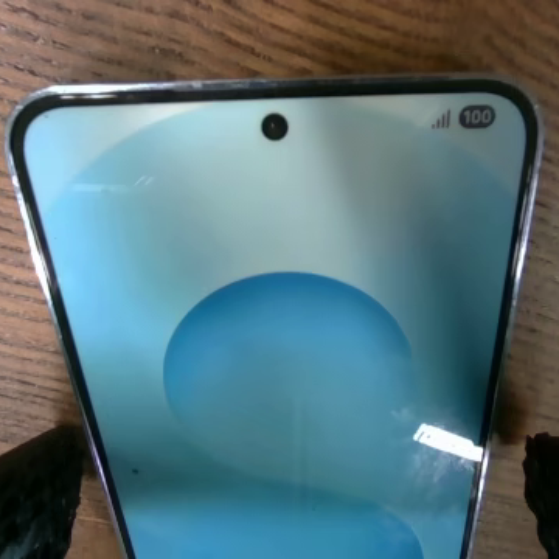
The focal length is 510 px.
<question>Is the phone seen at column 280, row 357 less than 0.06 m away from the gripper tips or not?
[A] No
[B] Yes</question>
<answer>B</answer>
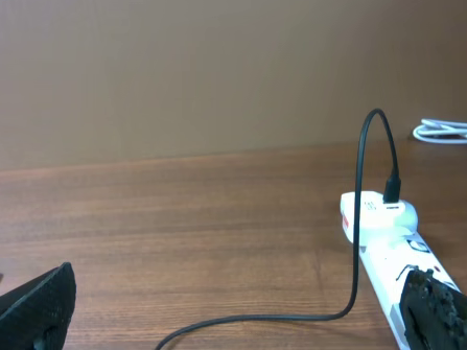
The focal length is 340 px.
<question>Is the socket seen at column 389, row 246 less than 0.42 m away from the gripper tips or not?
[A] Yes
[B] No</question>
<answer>A</answer>
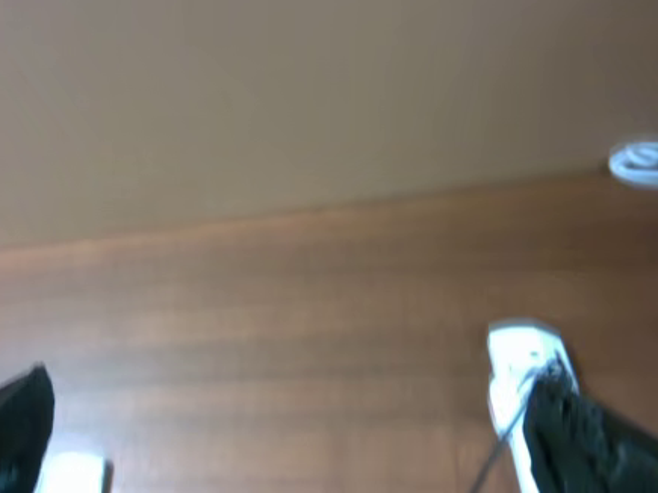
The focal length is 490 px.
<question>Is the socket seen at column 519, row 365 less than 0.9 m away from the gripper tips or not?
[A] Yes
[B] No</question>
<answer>A</answer>
